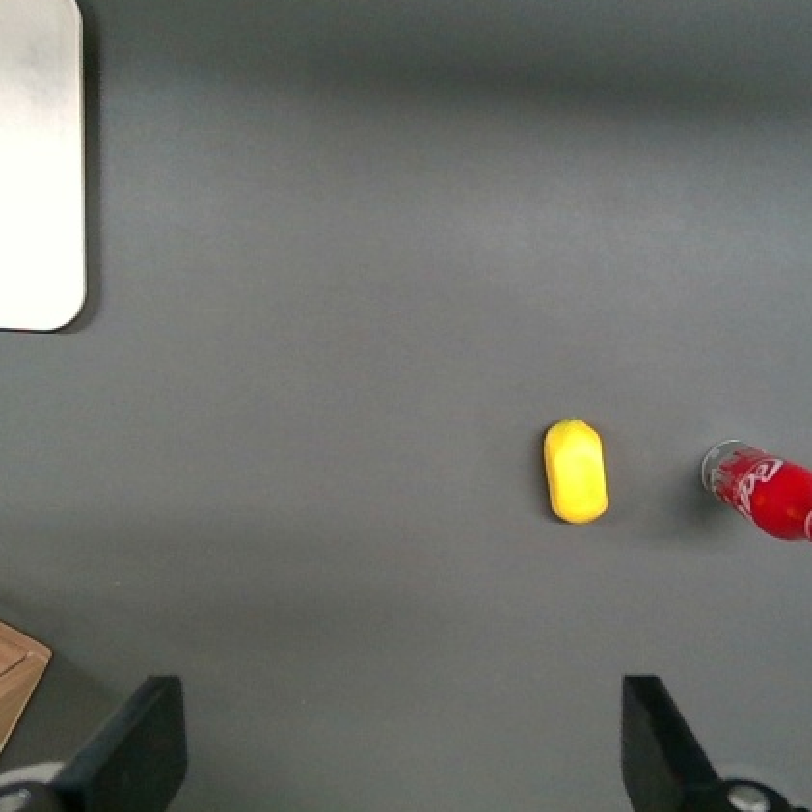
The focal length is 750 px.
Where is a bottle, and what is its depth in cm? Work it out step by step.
Pixel: (776, 492)
Opposite edges: (768, 533), (801, 467)
Apparent size = √((801 − 768)² + (533 − 467)²) = 74 px
Physical size ≈ 4.9 cm
Depth = focal length × physical size / apparent size = 750 × 4.9 / 74 = 49.7 cm
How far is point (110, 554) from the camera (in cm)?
62.4
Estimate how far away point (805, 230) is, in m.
0.578
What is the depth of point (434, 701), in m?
0.640
